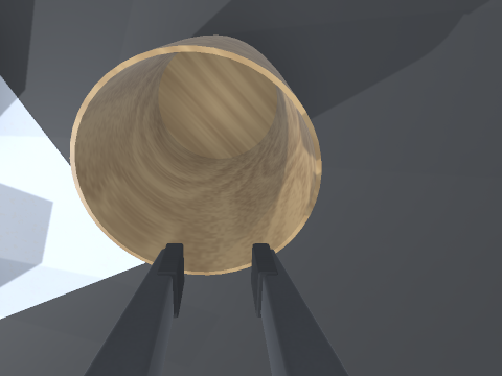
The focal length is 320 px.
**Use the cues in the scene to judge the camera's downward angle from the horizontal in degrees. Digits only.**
62

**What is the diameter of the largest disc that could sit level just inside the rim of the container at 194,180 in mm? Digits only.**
92

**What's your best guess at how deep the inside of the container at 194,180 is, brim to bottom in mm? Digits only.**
124

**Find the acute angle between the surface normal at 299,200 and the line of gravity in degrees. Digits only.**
90

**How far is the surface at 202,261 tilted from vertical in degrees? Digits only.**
0

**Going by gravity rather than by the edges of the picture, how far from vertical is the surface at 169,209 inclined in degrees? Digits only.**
1

